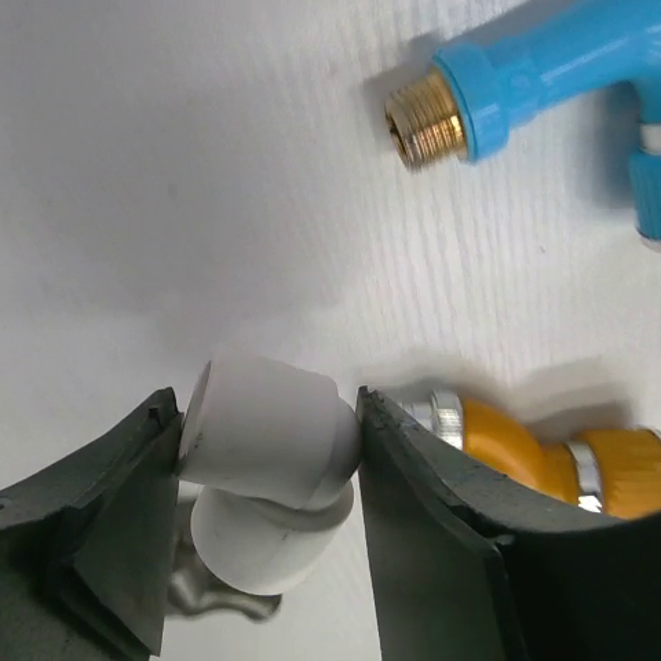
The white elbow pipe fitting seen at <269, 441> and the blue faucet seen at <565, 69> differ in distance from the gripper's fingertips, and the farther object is the blue faucet.
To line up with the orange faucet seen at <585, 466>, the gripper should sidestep right.
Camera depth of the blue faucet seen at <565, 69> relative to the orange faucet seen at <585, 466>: closer.
